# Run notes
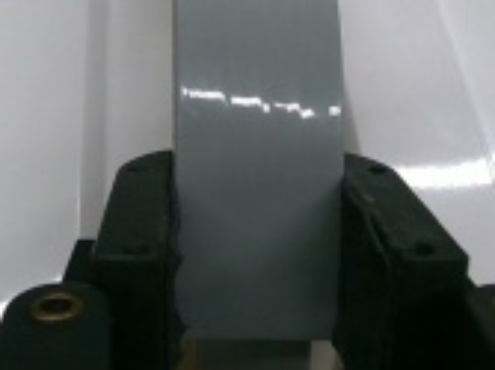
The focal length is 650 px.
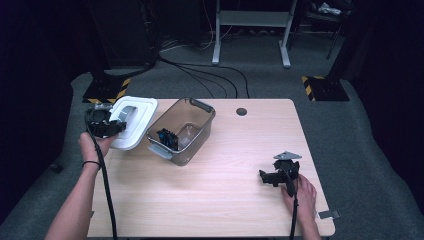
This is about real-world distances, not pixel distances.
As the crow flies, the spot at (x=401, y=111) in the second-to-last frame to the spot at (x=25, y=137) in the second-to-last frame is 11.1 centimetres.
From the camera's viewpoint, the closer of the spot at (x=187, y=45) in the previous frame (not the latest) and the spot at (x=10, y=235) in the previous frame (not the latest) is the spot at (x=187, y=45) in the previous frame (not the latest).
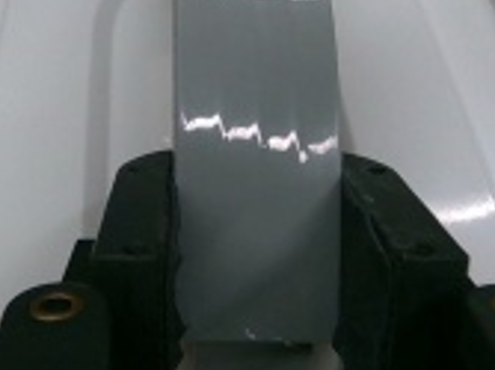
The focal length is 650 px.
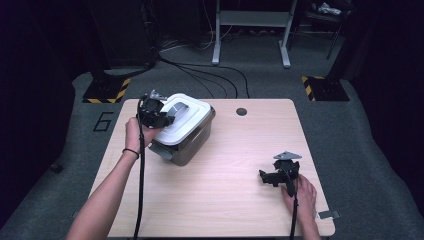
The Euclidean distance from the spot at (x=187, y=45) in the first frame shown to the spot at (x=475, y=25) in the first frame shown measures 13.3 centimetres.
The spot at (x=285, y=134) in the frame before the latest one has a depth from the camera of 10.5 centimetres.
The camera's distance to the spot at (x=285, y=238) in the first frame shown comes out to 9.9 centimetres.
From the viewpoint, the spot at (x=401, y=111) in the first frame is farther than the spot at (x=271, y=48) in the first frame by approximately 8.4 centimetres.
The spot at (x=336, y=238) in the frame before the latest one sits 10.3 centimetres from the camera.
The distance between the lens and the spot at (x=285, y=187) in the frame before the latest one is 10.2 centimetres.
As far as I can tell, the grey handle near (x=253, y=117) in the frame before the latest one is 10.5 centimetres from the camera.
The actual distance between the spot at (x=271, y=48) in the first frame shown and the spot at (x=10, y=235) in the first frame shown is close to 10.4 centimetres.
